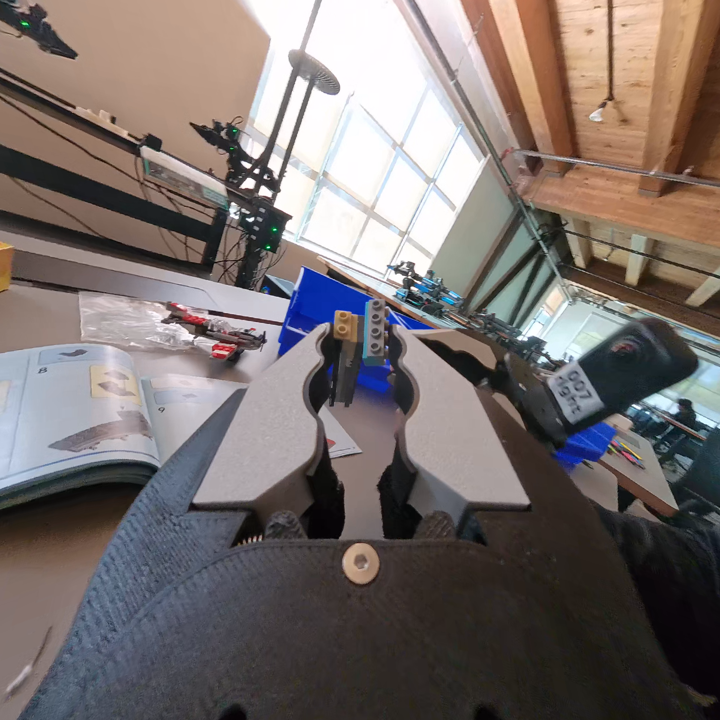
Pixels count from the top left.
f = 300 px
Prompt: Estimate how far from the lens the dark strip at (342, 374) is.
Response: ~152 mm.

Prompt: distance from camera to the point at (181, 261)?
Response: ~1977 mm.

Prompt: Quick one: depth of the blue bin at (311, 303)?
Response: ~692 mm.

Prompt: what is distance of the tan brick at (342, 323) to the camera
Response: ~143 mm.

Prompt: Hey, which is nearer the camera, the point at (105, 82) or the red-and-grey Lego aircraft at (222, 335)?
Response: The red-and-grey Lego aircraft at (222, 335).

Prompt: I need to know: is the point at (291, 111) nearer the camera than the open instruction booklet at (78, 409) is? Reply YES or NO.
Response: NO.

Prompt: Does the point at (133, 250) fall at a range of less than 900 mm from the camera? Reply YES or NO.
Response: NO.

